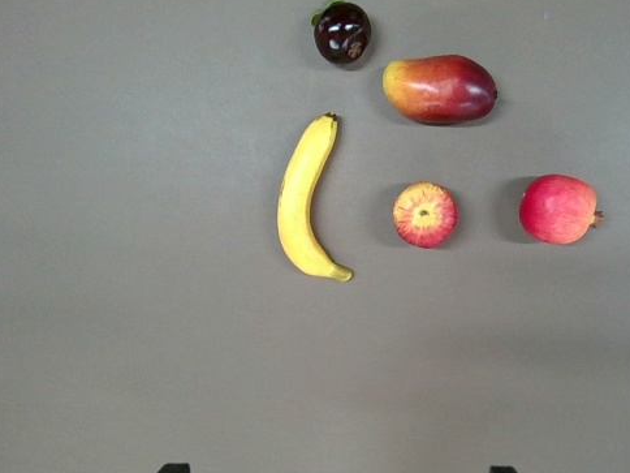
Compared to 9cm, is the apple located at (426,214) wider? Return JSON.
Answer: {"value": false}
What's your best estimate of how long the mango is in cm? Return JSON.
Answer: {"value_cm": 11.7}
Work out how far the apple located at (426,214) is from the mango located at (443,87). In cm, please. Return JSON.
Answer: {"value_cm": 13.0}
